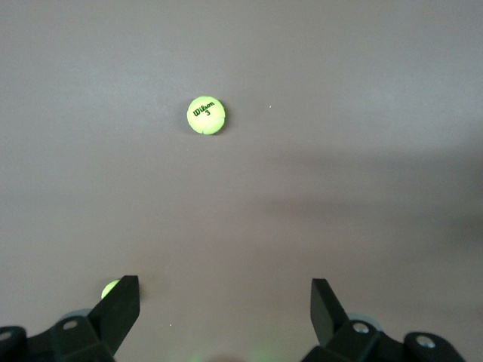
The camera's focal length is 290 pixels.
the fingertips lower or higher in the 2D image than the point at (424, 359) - higher
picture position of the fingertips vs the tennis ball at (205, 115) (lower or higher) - lower
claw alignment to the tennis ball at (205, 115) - 5.7 centimeters to the left, 15.2 centimeters up
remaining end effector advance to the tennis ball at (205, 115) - 35.9 centimeters
